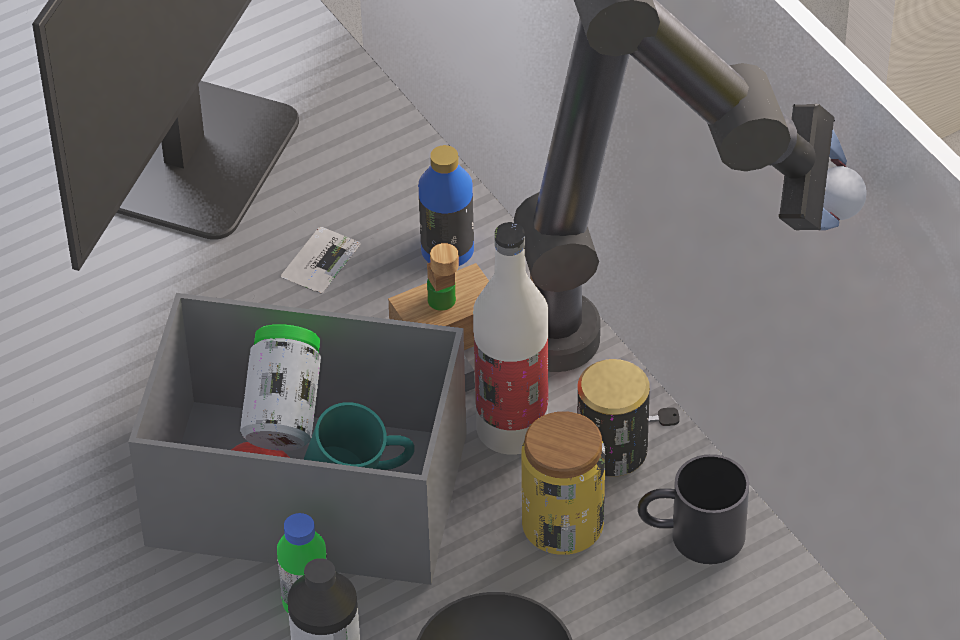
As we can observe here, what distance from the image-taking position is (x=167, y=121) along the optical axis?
358.9cm

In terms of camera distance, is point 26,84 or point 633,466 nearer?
point 633,466

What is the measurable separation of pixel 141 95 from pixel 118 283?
0.230 metres

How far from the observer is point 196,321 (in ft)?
11.107

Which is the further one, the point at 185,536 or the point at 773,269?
the point at 773,269

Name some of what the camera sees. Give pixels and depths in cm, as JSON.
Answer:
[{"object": "card", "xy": [320, 260], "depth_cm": 362.1}, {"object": "bottle", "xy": [323, 604], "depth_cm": 316.4}]

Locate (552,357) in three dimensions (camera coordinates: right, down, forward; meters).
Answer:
(0.077, 0.040, 3.487)

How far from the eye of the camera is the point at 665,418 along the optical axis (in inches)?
136.24

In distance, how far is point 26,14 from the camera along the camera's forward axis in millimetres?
3891

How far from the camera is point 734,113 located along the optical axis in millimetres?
3209

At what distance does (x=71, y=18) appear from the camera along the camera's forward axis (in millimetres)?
3265

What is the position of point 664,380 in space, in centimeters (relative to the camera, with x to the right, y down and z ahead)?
(23.7, 7.8, 421.0)

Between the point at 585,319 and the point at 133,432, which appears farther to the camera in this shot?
the point at 585,319

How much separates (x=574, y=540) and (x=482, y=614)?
12.9 cm

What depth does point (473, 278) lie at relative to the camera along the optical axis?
3531mm

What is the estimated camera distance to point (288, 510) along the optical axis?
3275 mm

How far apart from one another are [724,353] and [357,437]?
826 millimetres

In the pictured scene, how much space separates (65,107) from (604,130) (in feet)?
1.789
